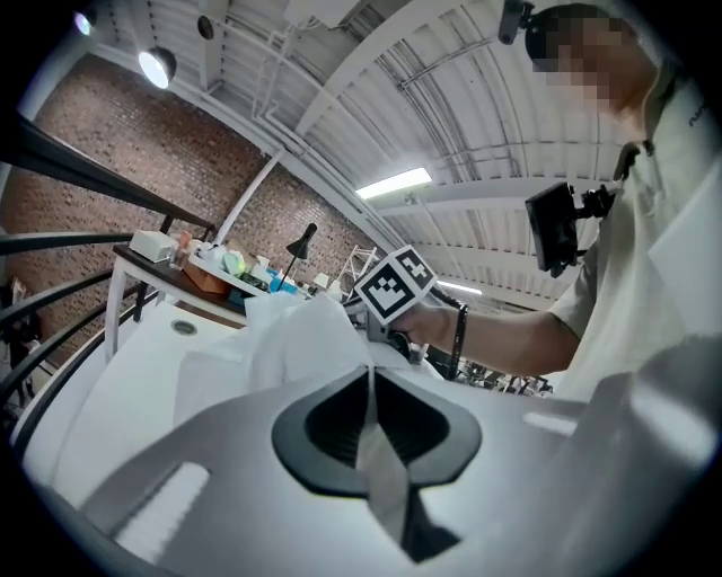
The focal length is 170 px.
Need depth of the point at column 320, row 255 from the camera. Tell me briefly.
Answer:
Roughly 3.11 m from the viewpoint.
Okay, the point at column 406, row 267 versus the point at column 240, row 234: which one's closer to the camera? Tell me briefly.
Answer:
The point at column 406, row 267 is nearer the lens.
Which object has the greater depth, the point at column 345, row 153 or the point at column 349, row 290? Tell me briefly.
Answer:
The point at column 349, row 290 is the farther one.
